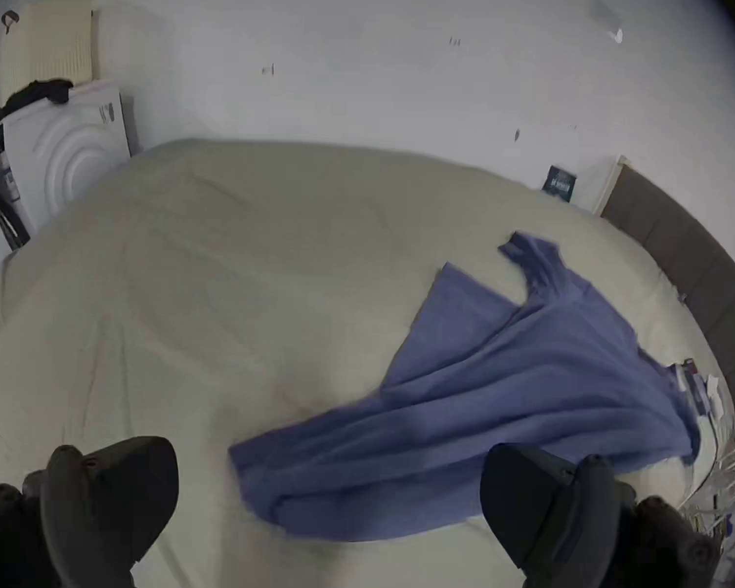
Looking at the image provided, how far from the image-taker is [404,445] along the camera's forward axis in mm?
199

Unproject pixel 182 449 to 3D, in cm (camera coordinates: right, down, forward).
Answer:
(-14.4, 12.4, 16.2)

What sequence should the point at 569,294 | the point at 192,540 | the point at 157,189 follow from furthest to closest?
1. the point at 157,189
2. the point at 569,294
3. the point at 192,540

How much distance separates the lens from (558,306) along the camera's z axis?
36.9 centimetres

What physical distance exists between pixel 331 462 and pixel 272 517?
6.1 centimetres

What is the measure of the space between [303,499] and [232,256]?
0.973 feet

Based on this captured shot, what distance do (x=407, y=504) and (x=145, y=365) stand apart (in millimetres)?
265

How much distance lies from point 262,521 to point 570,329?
0.438 meters

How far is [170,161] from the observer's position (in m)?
0.617

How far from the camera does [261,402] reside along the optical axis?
8.22 inches

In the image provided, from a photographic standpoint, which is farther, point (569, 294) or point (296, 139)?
point (296, 139)

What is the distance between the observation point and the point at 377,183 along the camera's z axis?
0.599 m

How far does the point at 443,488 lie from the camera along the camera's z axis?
17.5 centimetres

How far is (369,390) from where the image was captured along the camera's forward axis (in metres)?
0.237

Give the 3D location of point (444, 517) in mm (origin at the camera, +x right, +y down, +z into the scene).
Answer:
(63, 164, 157)

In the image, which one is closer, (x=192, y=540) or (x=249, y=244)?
(x=192, y=540)

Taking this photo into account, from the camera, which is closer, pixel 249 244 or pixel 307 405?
pixel 307 405

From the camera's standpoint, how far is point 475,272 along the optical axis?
39.8cm

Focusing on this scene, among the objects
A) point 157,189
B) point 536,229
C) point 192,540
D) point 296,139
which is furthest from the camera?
point 296,139

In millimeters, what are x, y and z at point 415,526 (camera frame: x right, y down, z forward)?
(41, 167, 153)

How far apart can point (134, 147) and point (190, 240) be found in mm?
1093

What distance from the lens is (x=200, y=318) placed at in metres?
0.255

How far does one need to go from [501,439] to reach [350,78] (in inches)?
42.51
